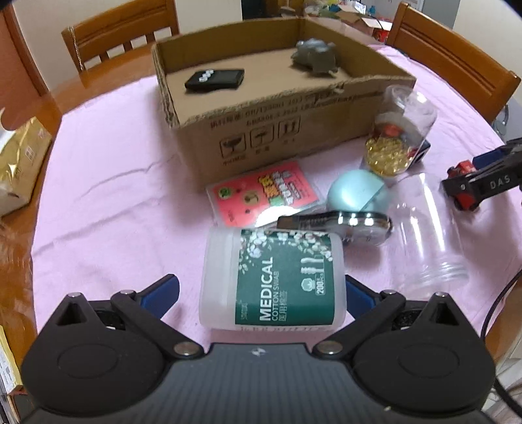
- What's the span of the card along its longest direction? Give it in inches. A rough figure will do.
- Measured end to end, the card is approximately 3 in.
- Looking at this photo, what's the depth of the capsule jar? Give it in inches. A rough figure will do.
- Relative to the camera, the capsule jar sits at a depth of 6 in.
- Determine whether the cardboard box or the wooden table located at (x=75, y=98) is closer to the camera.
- Measured from the camera, the closer of the cardboard box and the wooden table is the cardboard box.
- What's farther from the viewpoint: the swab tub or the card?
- In this photo, of the swab tub and the card, the more distant one is the card.
